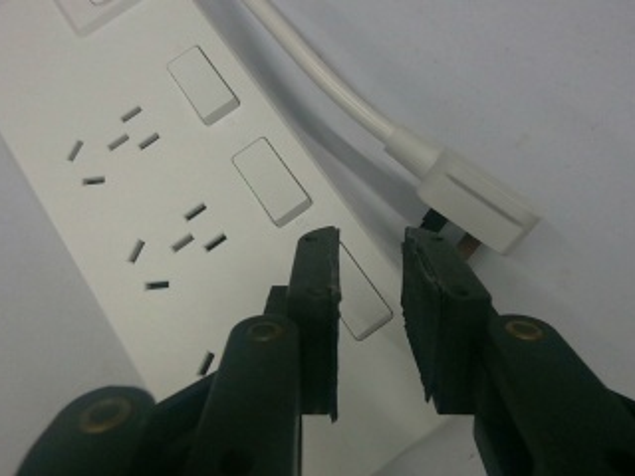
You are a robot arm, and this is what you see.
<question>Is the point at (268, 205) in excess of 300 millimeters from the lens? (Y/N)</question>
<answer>N.</answer>
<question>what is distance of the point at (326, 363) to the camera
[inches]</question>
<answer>2.9 inches.</answer>
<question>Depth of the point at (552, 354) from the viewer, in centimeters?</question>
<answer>6.5 centimeters.</answer>
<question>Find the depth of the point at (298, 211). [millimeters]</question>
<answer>140 millimeters.</answer>
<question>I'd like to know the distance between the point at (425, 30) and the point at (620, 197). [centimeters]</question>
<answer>9.9 centimeters.</answer>
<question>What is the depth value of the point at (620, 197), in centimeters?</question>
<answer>15.3 centimeters.</answer>
